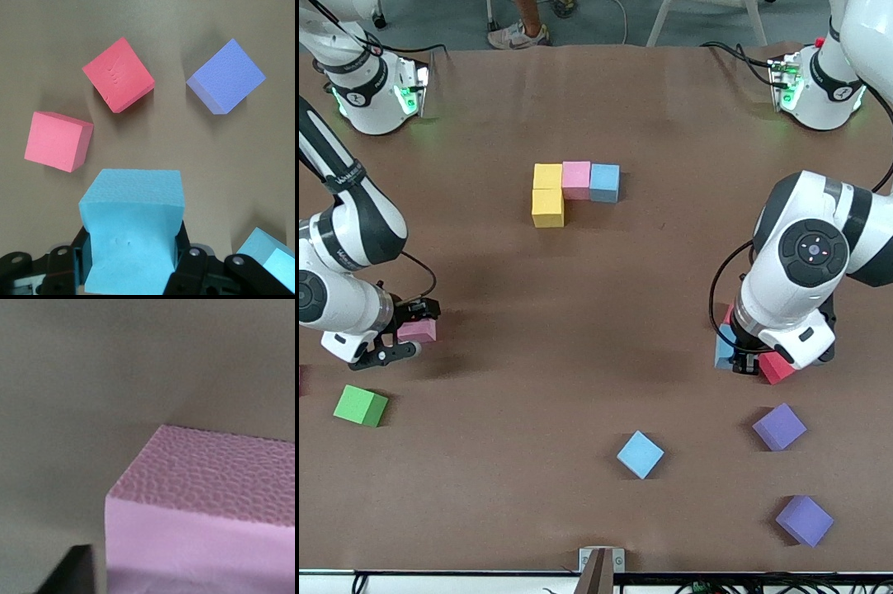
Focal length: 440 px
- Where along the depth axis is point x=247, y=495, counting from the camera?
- The camera depth at point x=247, y=495 is 13.2cm.
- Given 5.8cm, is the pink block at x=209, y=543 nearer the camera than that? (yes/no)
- no
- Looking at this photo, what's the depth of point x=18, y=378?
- Point x=18, y=378 appears at a camera distance of 18.9cm.
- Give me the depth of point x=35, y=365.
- Along the camera's viewing axis, point x=35, y=365 is 18.5cm out.
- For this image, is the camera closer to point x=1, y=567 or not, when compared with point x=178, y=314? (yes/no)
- no
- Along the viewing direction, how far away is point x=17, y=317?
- The camera depth at point x=17, y=317 is 17.8cm.
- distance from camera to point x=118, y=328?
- Looking through the camera, point x=118, y=328 is about 16.8cm away.
